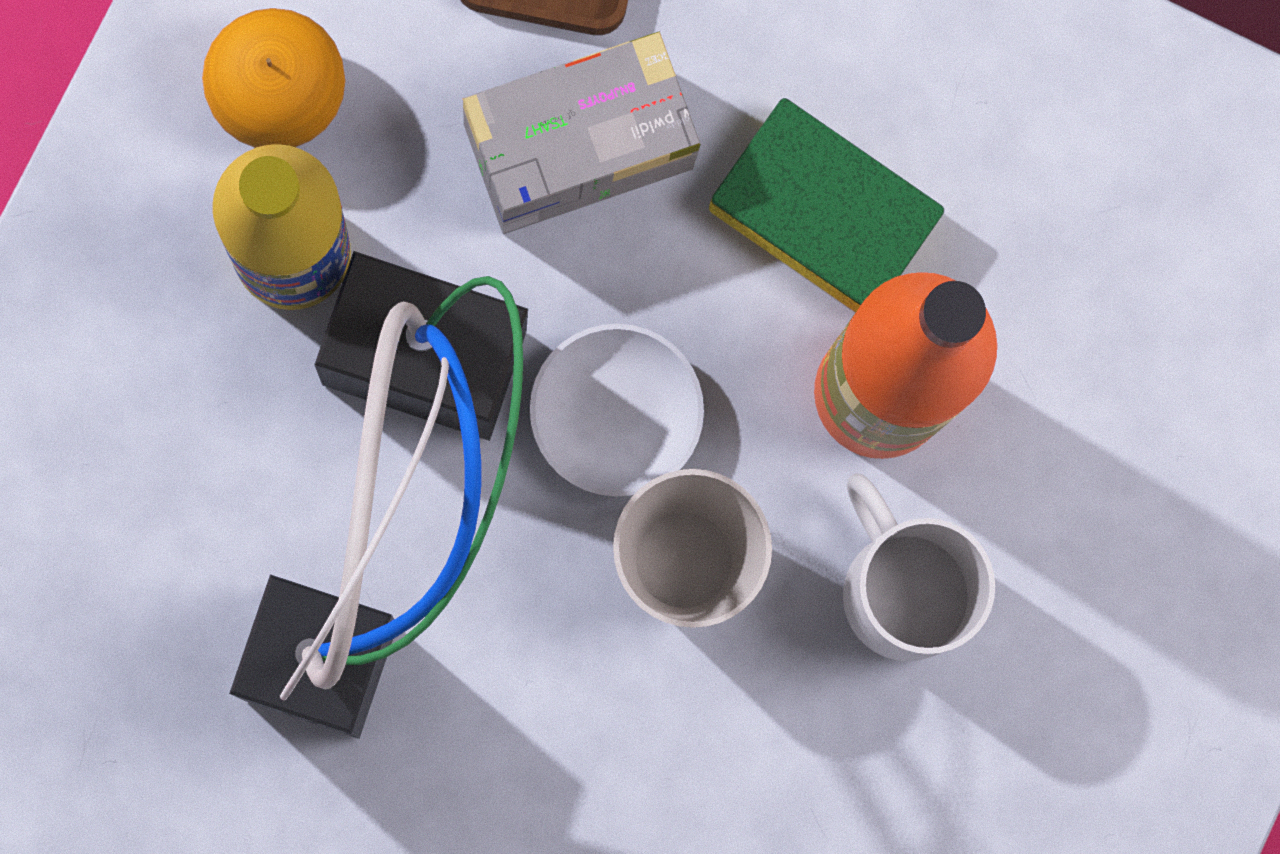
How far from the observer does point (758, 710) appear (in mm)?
1853

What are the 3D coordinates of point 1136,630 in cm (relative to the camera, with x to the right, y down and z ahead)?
(28.0, 11.5, 186.8)

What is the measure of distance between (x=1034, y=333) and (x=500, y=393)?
31.7 centimetres

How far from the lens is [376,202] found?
1.88 m

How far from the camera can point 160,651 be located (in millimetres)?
1842

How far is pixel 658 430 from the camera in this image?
1.86 meters

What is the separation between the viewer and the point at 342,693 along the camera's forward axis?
173.2 cm

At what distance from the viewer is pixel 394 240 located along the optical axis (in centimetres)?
187.5

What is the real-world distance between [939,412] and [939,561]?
0.652 feet

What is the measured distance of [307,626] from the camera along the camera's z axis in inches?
68.33

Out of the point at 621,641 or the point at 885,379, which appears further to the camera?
the point at 621,641

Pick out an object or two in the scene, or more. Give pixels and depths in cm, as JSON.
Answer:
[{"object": "sponge", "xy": [824, 206], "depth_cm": 185.5}, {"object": "mug", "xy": [914, 581], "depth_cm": 186.2}]

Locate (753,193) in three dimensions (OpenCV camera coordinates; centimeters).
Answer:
(6.3, -13.1, 185.4)

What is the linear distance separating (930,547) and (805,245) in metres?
0.18

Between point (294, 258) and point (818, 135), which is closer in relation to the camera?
point (294, 258)

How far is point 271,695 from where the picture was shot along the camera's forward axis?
5.678 ft

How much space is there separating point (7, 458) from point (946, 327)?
0.57m
